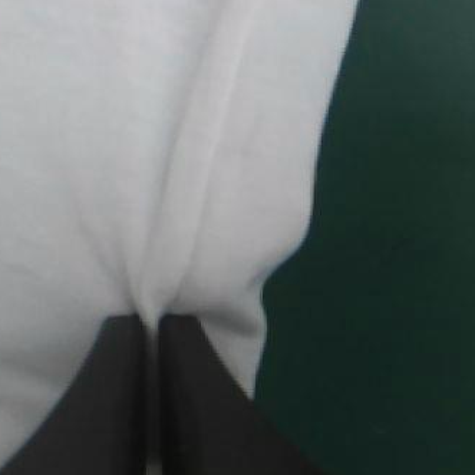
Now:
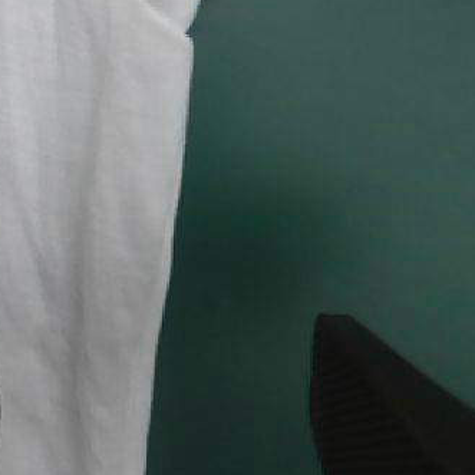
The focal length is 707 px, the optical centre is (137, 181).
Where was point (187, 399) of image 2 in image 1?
out of view
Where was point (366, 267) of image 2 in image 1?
out of view
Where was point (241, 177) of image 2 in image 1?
out of view
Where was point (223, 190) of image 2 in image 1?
out of view
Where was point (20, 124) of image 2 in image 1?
out of view
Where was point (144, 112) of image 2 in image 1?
out of view
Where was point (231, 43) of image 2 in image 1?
out of view
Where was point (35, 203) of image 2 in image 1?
out of view
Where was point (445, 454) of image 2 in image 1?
on the gripper
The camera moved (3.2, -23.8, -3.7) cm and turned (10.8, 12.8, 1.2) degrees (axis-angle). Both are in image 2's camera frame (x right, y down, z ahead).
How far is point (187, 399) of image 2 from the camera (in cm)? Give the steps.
In image 1: out of view, so can't triangulate
Estimated depth ≈ 17.6 cm
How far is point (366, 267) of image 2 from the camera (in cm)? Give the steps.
In image 1: out of view, so can't triangulate
Estimated depth ≈ 17.1 cm
